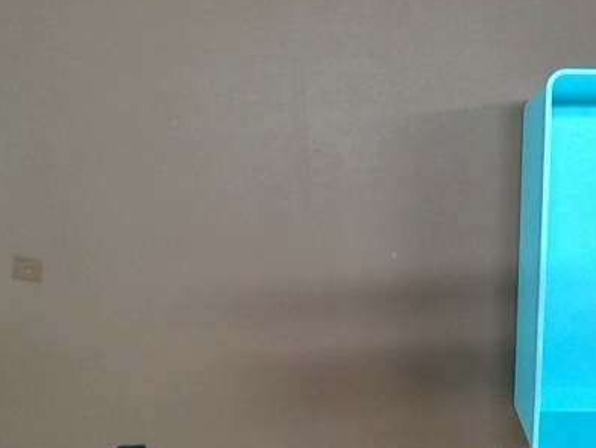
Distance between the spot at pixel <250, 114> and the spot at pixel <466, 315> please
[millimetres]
About 276 mm.
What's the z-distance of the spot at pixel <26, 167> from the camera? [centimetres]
About 58.5 cm.
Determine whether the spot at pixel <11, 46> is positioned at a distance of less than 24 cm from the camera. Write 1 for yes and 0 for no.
0
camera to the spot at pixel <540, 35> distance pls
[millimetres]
About 517 mm.
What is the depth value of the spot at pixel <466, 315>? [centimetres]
About 54.5 cm.
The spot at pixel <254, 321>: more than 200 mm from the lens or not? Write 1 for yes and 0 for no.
1
